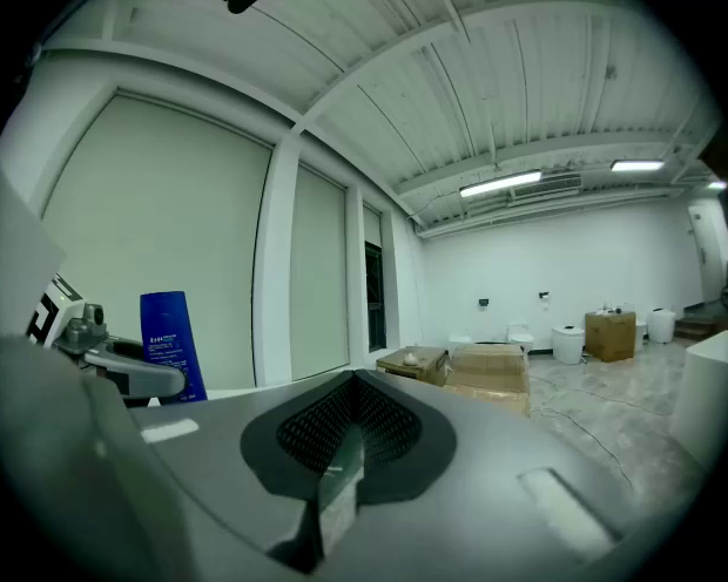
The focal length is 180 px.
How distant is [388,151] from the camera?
1810 mm

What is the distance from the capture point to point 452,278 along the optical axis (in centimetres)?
331.6

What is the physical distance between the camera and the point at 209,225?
915mm

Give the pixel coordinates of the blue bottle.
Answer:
(173, 347)

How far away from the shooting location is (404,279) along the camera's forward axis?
2.676m

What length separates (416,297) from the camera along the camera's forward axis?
2.947 m

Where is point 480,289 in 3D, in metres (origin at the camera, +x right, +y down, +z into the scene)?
(2.172, -0.022, 2.980)

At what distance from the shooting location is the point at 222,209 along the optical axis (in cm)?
97.8

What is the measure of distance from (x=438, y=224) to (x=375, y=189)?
1.831m

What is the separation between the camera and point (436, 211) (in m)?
3.158

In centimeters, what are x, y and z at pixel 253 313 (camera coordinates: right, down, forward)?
(-77.8, 16.5, 111.9)

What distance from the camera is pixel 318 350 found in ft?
5.067

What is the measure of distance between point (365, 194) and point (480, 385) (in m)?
2.404

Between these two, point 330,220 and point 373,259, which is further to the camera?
point 373,259

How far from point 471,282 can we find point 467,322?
0.757 meters

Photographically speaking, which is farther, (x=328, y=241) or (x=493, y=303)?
(x=493, y=303)

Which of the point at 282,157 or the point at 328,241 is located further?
the point at 328,241

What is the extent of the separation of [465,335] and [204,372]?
134.89 inches
